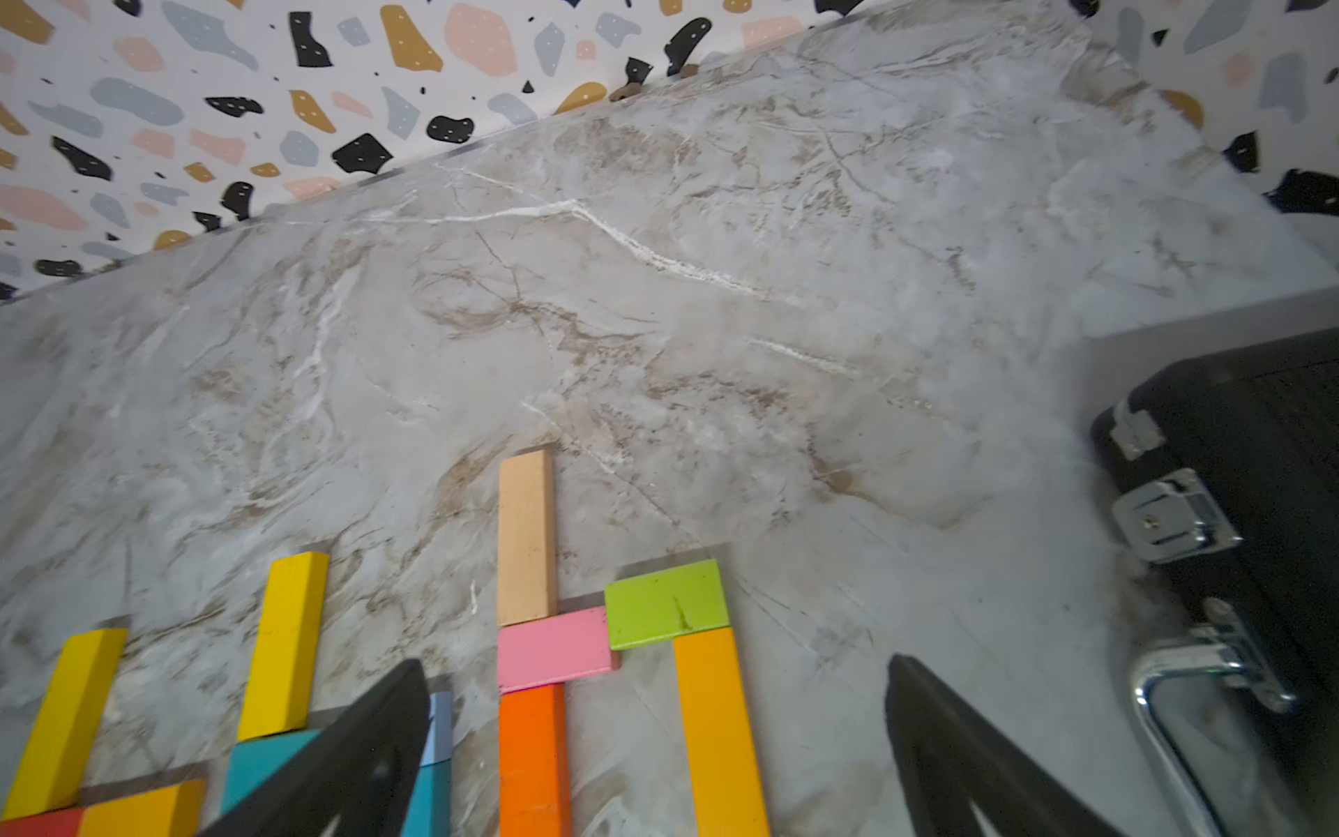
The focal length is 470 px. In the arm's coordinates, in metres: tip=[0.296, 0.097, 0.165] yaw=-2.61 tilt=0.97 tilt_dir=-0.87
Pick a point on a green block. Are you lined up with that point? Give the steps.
Green block: pixel (662, 605)
Going straight down, the gripper lands at: (736, 684)
Error right in the image ≈ -0.034 m
Error up in the image ≈ 0.033 m
Image right, in the arm's axes = (cos(yaw), sin(yaw)) = (cos(-2.61), sin(-2.61)) = (-0.862, -0.507)
Image up, in the arm's axes = (-sin(yaw), cos(yaw)) = (0.507, -0.862)
Move = error right × image right + error up × image up = -0.034 × (-0.862, -0.507) + 0.033 × (0.507, -0.862) = (0.046, -0.011) m
Target = tip + move = (0.296, 0.097) + (0.046, -0.011) = (0.342, 0.086) m
Distance to move = √(0.046² + (-0.011)²) = 0.047 m
Lined up (within 0.02 m)? 0.047 ≥ 0.02, so no
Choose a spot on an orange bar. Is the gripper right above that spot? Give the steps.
Orange bar: pixel (532, 716)
Going straight down, the gripper lands at: (736, 684)
Error right in the image ≈ -0.098 m
Error up in the image ≈ -0.013 m
Image right, in the arm's axes = (cos(yaw), sin(yaw)) = (cos(-2.61), sin(-2.61)) = (-0.862, -0.507)
Image up, in the arm's axes = (-sin(yaw), cos(yaw)) = (0.507, -0.862)
Move = error right × image right + error up × image up = -0.098 × (-0.862, -0.507) + (-0.013) × (0.507, -0.862) = (0.078, 0.061) m
Target = tip + move = (0.296, 0.097) + (0.078, 0.061) = (0.374, 0.158) m
Distance to move = √(0.078² + 0.061²) = 0.099 m
Lined up (within 0.02 m)? 0.099 ≥ 0.02, so no
